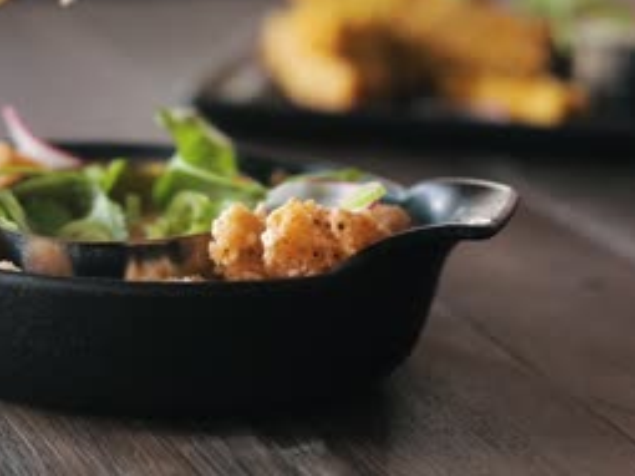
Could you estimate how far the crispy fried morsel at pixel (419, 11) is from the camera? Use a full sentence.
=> From the look of it, the crispy fried morsel at pixel (419, 11) is 1134 millimetres from the camera.
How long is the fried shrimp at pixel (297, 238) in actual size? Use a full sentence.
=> Measured along its longest side, the fried shrimp at pixel (297, 238) is about 55 millimetres.
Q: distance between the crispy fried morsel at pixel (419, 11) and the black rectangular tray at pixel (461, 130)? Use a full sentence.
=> The direct distance between the crispy fried morsel at pixel (419, 11) and the black rectangular tray at pixel (461, 130) works out to 122 millimetres.
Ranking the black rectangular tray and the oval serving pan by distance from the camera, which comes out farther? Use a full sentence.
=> Checking the black rectangular tray against the oval serving pan, the farther from the camera turns out to be the black rectangular tray.
